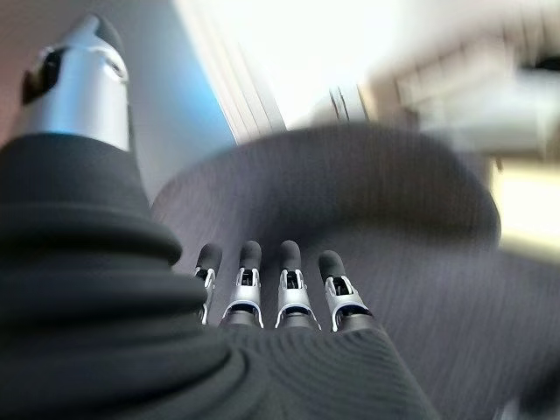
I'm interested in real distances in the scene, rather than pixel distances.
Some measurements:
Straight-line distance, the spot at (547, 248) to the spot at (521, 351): 21 centimetres.
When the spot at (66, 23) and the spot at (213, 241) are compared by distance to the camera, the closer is the spot at (213, 241).
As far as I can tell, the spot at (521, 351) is 34 centimetres from the camera.
